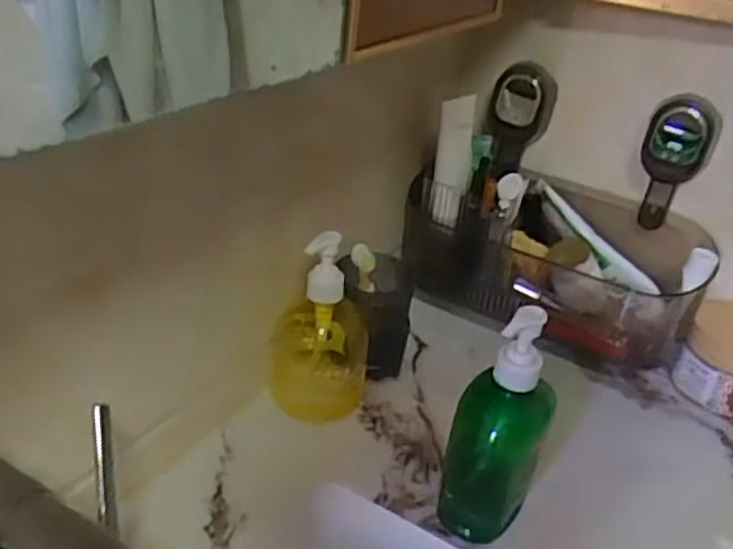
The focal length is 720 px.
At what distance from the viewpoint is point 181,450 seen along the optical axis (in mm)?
596

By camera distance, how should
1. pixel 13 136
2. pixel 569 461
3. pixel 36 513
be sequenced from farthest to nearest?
pixel 13 136 > pixel 569 461 > pixel 36 513

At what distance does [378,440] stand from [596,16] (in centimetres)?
44.9

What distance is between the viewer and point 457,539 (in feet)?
1.791

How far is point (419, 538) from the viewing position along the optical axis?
549 millimetres

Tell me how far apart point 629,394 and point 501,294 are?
0.161 meters

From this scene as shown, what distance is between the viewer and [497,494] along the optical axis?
1.716 ft

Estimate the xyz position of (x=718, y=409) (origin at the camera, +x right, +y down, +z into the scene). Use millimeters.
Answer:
(338, 130, 697)

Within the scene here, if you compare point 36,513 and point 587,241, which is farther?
point 587,241

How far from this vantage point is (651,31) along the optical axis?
26.68 inches

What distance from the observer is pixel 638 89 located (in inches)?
28.33

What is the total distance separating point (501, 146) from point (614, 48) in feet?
0.502

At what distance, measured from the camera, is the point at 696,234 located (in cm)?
72.6

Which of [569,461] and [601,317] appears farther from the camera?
[601,317]

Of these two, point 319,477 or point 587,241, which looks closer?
point 319,477

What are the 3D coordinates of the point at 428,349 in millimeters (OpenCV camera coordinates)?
(64, 79, 754)

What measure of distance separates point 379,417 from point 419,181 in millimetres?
247

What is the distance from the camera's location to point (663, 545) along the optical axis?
561 mm

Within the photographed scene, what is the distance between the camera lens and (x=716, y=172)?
2.269 ft

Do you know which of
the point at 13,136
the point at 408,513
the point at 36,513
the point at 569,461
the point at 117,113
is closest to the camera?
the point at 36,513

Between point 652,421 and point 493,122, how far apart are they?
0.343 m

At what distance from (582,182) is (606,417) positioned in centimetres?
25.9

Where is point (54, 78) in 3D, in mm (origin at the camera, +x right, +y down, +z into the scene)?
(-488, -306, 1120)
